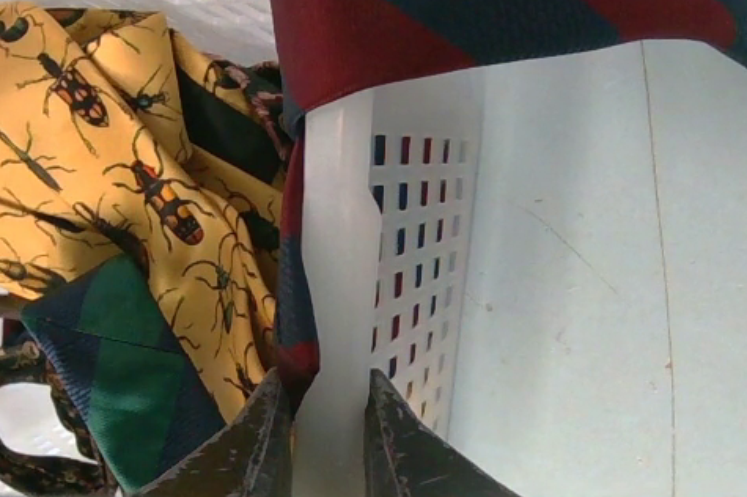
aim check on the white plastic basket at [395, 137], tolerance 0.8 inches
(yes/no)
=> No
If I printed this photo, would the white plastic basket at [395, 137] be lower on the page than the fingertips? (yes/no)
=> No
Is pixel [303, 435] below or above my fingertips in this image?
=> Below
